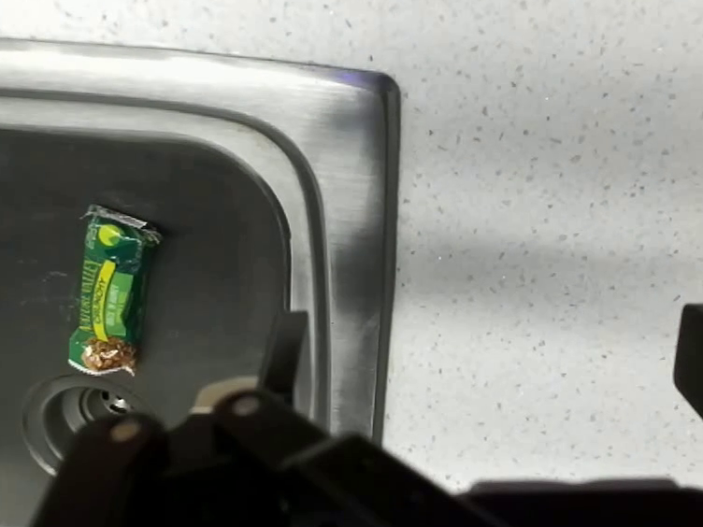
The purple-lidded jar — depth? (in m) Can't see any purple-lidded jar
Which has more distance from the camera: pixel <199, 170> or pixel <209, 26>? Pixel <199, 170>
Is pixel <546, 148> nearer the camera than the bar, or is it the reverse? Pixel <546, 148>
